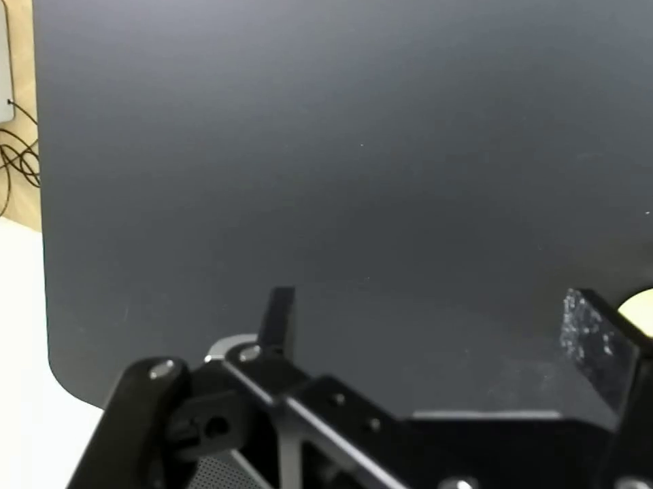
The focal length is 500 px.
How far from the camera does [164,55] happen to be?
0.46 meters

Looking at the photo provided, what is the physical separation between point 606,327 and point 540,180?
0.30 meters

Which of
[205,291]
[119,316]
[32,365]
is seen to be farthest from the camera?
[32,365]

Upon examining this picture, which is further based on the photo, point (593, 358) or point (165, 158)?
point (165, 158)

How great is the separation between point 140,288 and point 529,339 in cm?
42.6

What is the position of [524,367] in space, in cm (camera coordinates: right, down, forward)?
(19.3, 12.0, 48.0)

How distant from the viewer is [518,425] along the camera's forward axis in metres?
0.09

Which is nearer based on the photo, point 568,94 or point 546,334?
point 568,94

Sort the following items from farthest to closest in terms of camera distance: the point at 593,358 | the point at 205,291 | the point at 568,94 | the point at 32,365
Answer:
1. the point at 32,365
2. the point at 205,291
3. the point at 568,94
4. the point at 593,358

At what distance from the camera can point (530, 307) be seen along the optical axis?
45.3 cm

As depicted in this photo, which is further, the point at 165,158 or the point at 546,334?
the point at 165,158

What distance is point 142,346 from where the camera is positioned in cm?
62.2

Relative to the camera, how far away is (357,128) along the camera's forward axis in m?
0.43

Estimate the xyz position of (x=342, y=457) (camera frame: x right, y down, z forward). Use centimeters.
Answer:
(0.3, 3.4, 8.0)

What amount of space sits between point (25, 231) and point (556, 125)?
1675 millimetres

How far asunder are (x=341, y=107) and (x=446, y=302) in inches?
8.16

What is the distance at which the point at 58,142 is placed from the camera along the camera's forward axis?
0.53 metres

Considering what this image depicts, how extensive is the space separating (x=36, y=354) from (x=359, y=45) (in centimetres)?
114.8

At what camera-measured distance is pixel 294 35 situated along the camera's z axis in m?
0.42

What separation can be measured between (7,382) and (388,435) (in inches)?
50.60

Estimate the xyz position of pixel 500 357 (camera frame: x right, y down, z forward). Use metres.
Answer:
(0.170, 0.111, 0.483)

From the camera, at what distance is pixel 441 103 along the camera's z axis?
405 millimetres

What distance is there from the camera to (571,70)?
14.49 inches
